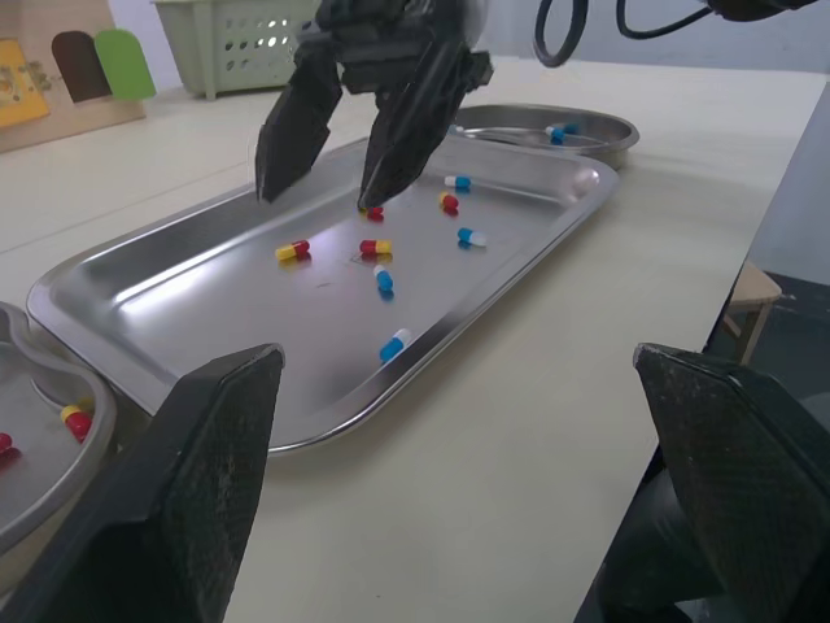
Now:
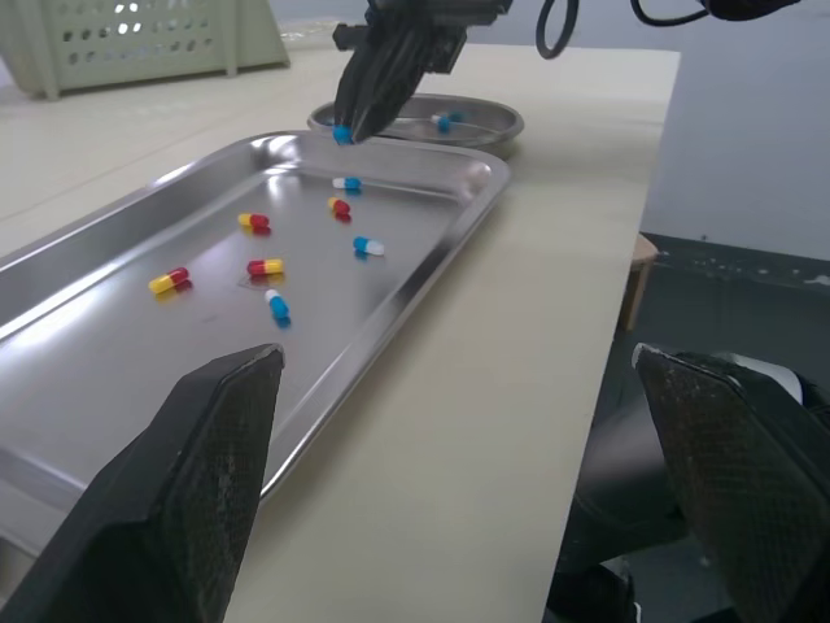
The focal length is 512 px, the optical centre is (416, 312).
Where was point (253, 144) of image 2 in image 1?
hidden
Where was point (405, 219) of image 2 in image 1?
[509, 218]
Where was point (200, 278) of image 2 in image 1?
[318, 251]
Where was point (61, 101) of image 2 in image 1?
[217, 101]
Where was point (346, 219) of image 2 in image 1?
[454, 213]
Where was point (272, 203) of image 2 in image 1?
hidden
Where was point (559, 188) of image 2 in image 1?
[669, 201]
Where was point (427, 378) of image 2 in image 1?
[513, 355]
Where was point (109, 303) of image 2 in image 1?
[242, 264]
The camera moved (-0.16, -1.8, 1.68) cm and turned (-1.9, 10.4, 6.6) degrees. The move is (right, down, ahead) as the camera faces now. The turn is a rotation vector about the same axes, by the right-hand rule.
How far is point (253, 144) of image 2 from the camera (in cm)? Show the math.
Match in image 1: hidden, so can't triangulate
Depth ≈ 37.3 cm
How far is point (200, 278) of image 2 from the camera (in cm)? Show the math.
Match in image 1: (318, 251)
Lens distortion: small
Corrected for the turn = (318, 251) rotated by (1.9, -10.4, -6.6) degrees = (209, 248)
Parallax in y = 248 - 278 = -30 px
Pixels from centre = 248 - 312 = -64 px
Depth = (focal length × move down - pixels from centre × move ahead) / parallax = (512 × (-1.8) - (-64) × 1.68) / (-30) = (-921.6 - (-107.52)) / (-30) = -814.08 / (-30) = 27.1 cm
